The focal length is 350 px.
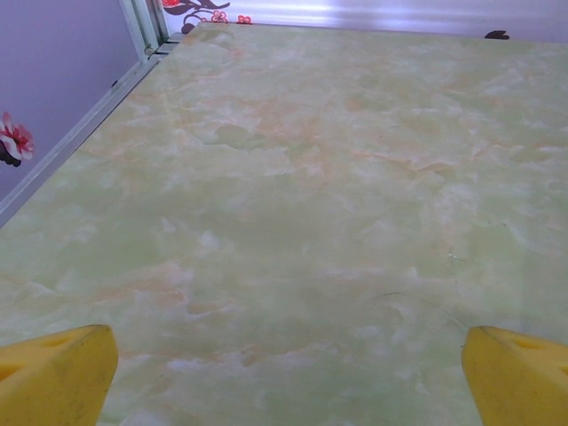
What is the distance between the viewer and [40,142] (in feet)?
1.057

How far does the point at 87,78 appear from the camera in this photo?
1.210 feet

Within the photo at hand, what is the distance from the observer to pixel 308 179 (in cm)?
23.6

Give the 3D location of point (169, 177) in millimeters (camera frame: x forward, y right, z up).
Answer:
(242, -79, 25)

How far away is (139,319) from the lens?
17.3 cm

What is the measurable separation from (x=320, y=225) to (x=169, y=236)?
0.297 ft

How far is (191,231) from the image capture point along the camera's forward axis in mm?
209

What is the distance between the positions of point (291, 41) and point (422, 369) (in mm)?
347

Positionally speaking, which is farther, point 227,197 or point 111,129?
point 111,129

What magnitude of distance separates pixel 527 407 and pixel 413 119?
24.2 centimetres

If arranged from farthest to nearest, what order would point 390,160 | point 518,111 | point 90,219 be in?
point 518,111 > point 390,160 > point 90,219

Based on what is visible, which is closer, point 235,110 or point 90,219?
point 90,219

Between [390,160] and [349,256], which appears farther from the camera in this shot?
[390,160]

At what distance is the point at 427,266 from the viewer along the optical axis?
0.617 ft

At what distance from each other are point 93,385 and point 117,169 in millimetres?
194

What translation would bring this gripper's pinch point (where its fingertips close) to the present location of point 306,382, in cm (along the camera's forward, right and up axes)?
(5.6, 0.9, -4.4)

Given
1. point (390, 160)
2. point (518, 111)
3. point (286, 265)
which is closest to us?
point (286, 265)

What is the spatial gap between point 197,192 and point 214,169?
0.023m

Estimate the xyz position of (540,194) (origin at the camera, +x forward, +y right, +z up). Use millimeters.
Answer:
(219, 163, 11)

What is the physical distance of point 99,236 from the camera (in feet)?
0.686

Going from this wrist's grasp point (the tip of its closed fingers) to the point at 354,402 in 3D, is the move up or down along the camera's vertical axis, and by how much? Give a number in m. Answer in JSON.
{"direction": "down", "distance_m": 0.050}

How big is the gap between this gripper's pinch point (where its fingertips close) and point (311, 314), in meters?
0.081

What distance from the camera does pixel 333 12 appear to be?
0.395m

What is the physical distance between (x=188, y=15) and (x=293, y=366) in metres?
0.435

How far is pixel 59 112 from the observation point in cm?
33.9

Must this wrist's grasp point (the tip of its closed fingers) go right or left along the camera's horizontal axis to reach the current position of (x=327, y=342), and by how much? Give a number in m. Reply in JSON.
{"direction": "right", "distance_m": 0.019}

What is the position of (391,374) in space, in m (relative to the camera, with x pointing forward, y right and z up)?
(0.153, 0.047, -0.071)
